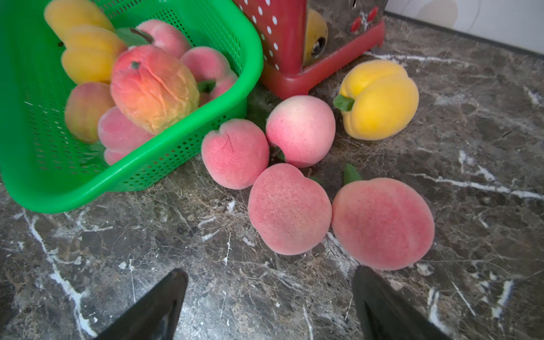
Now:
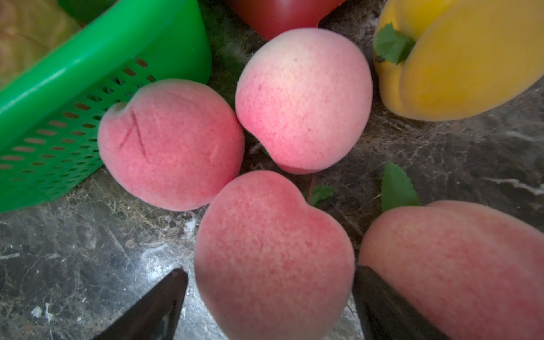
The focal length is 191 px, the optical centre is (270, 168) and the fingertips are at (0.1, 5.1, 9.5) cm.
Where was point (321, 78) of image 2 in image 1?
[309, 117]
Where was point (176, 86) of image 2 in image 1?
[241, 122]
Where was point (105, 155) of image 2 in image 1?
[211, 153]
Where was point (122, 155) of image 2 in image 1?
[223, 152]
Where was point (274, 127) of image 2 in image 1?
[288, 138]
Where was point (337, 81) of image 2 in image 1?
[316, 118]
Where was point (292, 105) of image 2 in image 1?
[296, 128]
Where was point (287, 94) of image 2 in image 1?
[294, 123]
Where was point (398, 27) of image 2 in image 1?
[346, 94]
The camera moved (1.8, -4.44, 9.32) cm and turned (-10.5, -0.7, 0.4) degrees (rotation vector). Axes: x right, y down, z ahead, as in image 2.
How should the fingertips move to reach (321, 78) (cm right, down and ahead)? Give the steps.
In image 1: (309, 117)
Lens distortion: small
With the camera's turn undone = (309, 117) rotated by (10.5, 0.7, -0.4) degrees = (314, 77)
Shift in x = 314 - 321 = -7 px, too small to triangulate
Estimated depth ≈ 8.5 cm
Right of the camera ≈ 2.3 cm
Down from the camera ≈ -3.7 cm
From the fingertips = (right, down, depth) - fingertips = (2.3, -3.7, 8.5) - (0.1, 5.1, 9.5) = (2.2, -8.8, -1.0) cm
Between the fingers? no
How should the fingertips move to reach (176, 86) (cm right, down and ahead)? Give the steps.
In image 1: (241, 122)
Lens distortion: small
With the camera's turn undone = (241, 122) rotated by (10.5, 0.7, -0.4) degrees = (241, 83)
Shift in x = 241 - 176 = 65 px
Pixels from centre = 241 - 270 = -29 px
Depth = (focal length × move right - pixels from centre × move ahead) / shift = (191 × 1.8 - (-29) × 9.32) / 65 = (343.8 - (-270.28)) / 65 = 614.08 / 65 = 9.4 cm
Right of the camera ≈ -4.7 cm
Down from the camera ≈ -3.8 cm
From the fingertips = (right, down, depth) - fingertips = (-4.7, -3.8, 9.4) - (0.1, 5.1, 9.5) = (-4.8, -8.9, -0.1) cm
Between the fingers? no
